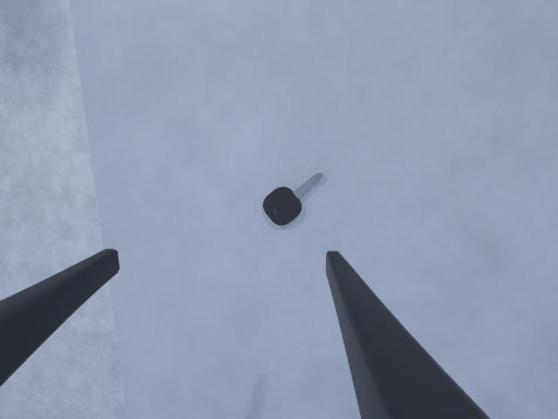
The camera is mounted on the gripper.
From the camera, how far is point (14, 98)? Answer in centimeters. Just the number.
102.2
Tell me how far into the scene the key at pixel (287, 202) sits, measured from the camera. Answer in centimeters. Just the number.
25.6
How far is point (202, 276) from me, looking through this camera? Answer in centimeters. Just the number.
28.5
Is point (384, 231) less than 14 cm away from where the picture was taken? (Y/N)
N
